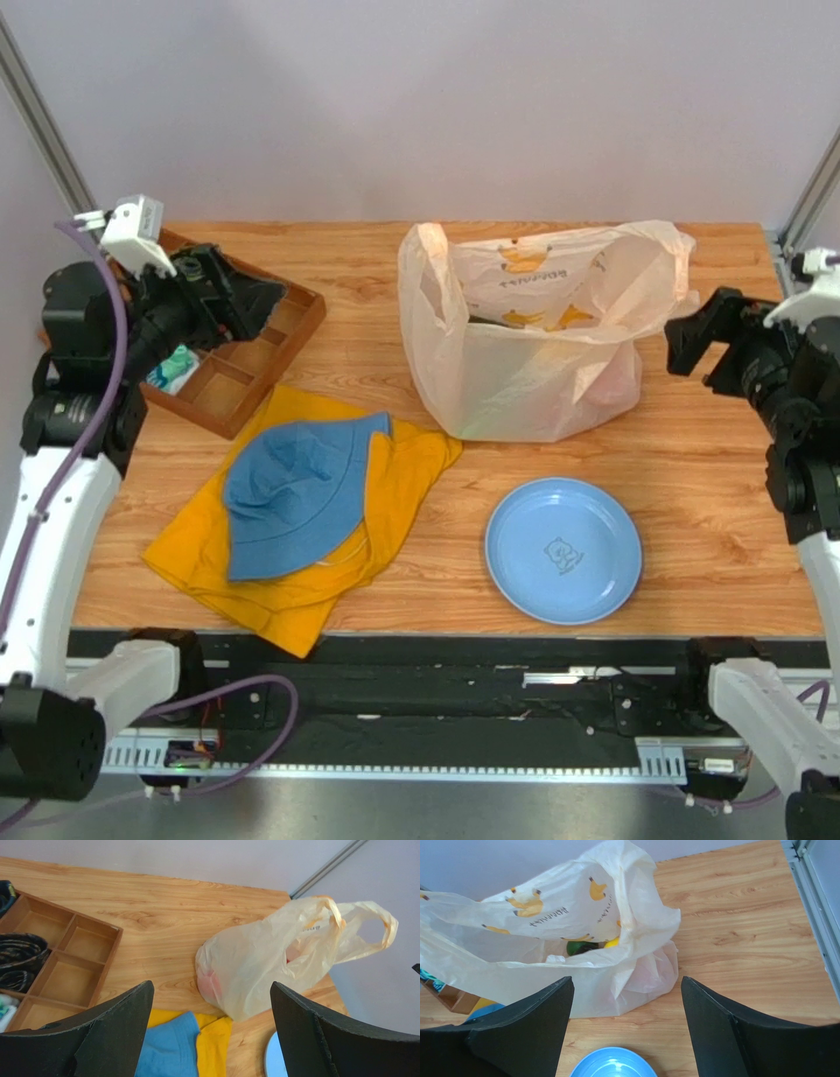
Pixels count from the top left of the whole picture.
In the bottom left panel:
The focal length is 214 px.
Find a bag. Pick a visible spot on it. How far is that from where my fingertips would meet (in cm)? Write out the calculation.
Where the fingertips would meet: at (212, 988), depth ≈ 14.9 cm
Bag: at (276, 958), depth ≈ 31.2 cm
Forward = object depth - fingertip depth = 31.2 - 14.9 = 16.3 cm
Right of the fingertips ≈ 9.4 cm
Down from the fingertips ≈ -2.2 cm
Total distance = √(forward² + right² + down²) = √(16.3² + 9.4² + (-2.2)²) = 18.9 cm
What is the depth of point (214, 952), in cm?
41.9
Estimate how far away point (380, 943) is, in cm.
44.9
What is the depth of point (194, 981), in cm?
52.1
